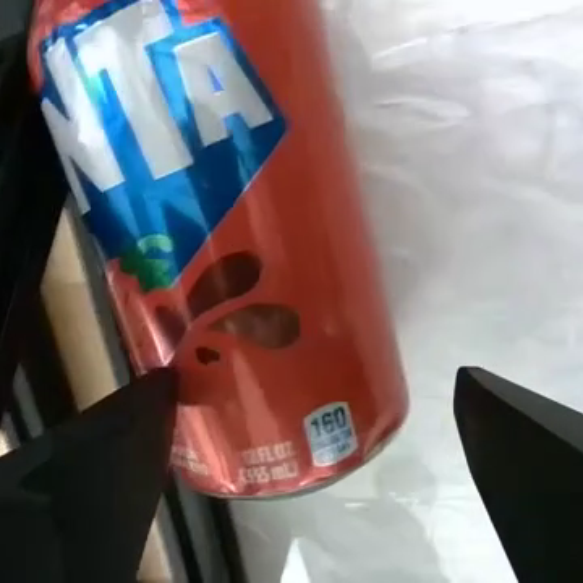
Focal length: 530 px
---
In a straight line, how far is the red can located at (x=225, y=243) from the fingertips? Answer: 1.4 inches.
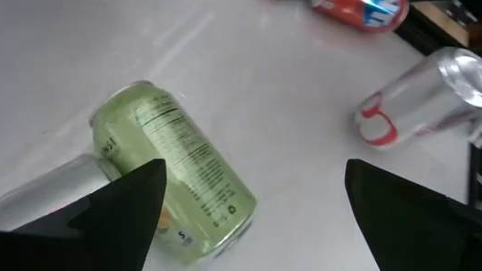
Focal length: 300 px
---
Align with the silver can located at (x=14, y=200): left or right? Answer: Left.
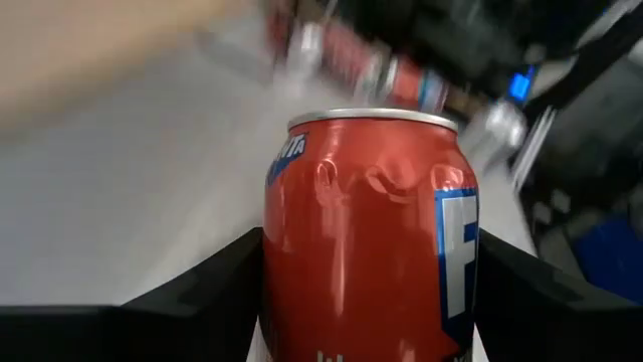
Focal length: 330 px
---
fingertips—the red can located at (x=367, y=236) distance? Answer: 1.5 inches.
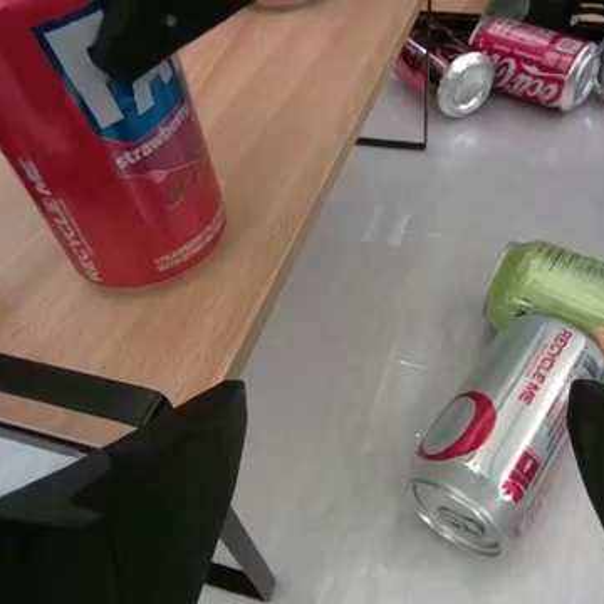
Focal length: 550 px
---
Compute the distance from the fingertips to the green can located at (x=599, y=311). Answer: 9.3 inches.
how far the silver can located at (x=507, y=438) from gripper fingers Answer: 6.3 inches.
